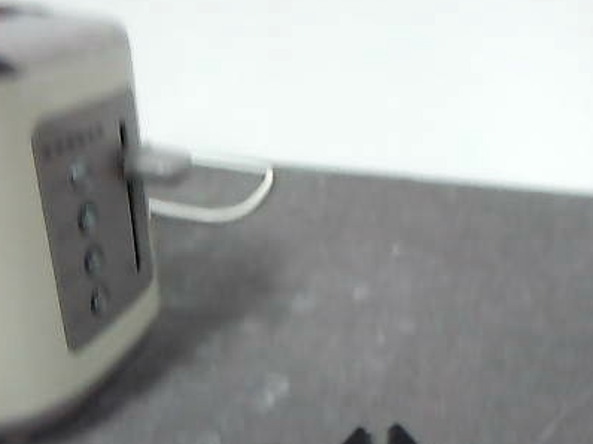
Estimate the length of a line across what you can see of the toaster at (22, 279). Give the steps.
Actual span ≈ 20.1 cm
Opposite edges: (21, 9), (24, 429)
Span in pixels = √((24 − 21)² + (429 − 9)²) = 420 px
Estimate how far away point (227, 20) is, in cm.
68.1
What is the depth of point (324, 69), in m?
0.689
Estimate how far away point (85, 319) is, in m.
0.322
